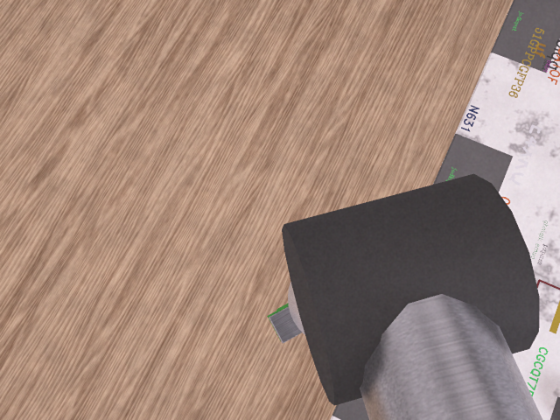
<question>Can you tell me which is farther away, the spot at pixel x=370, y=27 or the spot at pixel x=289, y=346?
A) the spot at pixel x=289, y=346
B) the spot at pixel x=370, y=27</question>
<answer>B</answer>
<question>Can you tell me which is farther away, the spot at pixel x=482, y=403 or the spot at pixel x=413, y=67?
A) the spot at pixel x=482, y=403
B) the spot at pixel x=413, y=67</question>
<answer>B</answer>
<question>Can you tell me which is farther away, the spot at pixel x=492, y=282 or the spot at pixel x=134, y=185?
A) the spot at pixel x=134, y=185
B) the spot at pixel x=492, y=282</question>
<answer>A</answer>
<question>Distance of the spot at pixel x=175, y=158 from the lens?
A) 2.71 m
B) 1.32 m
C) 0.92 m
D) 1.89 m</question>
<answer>D</answer>
